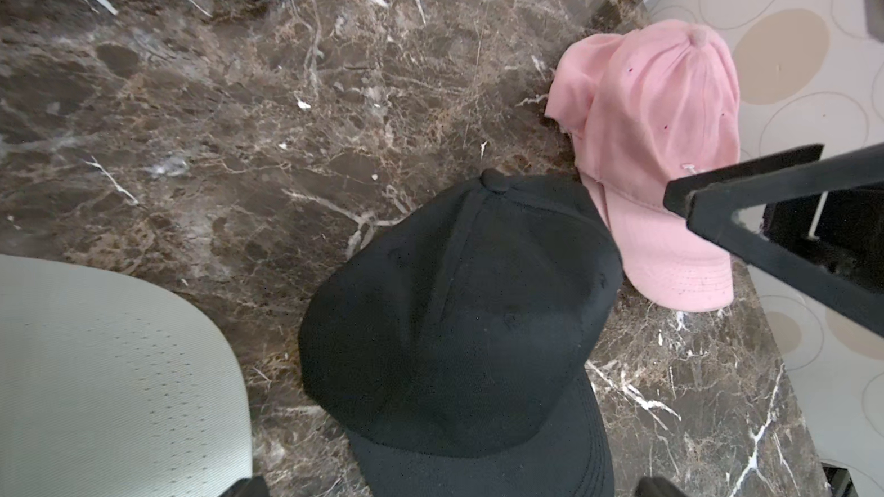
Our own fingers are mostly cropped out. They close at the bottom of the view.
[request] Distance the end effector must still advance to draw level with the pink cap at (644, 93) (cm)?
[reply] 27.8 centimeters
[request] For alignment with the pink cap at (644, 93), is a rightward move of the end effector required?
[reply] yes
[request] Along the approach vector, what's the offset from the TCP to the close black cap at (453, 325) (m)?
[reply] 0.070 meters
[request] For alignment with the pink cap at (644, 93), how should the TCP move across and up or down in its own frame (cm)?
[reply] right 15.9 centimeters, then up 7.7 centimeters
